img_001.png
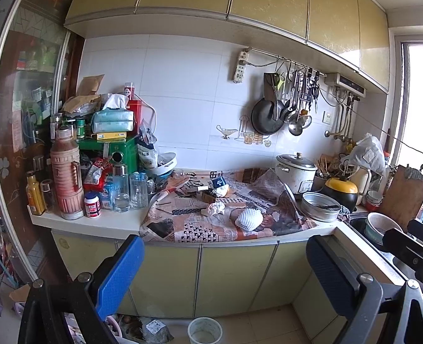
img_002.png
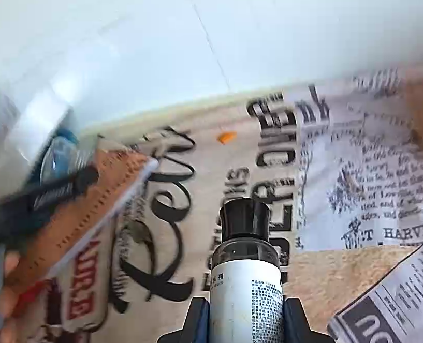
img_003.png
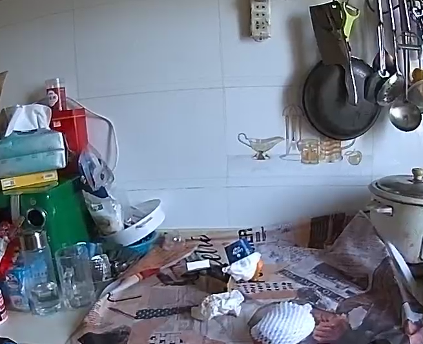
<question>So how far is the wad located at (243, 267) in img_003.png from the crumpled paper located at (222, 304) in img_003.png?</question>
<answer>5.6 inches</answer>
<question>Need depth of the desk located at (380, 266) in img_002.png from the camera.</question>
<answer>7.6 inches</answer>
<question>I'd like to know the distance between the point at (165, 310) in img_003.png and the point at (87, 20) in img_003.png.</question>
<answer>33.0 inches</answer>
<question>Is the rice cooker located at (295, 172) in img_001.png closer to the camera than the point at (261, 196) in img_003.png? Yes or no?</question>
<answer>yes</answer>
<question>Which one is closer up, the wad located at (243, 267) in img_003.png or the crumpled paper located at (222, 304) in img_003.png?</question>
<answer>the crumpled paper</answer>
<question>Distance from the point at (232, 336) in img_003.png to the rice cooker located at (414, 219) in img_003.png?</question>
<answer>19.5 inches</answer>
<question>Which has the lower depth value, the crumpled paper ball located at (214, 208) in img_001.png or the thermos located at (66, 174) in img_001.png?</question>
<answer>the thermos</answer>
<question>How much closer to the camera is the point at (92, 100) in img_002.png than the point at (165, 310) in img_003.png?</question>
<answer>13.4 inches</answer>
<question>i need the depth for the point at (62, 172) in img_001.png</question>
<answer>20.2 inches</answer>
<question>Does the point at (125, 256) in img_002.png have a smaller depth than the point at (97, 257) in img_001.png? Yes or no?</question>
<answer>yes</answer>
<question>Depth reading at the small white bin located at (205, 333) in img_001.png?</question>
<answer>31.9 inches</answer>
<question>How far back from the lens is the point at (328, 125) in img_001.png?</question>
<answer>46.6 inches</answer>
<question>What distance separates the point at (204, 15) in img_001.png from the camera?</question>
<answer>24.2 inches</answer>
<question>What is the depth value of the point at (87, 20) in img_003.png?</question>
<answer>42.1 inches</answer>
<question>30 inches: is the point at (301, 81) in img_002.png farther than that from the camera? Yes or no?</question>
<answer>no</answer>
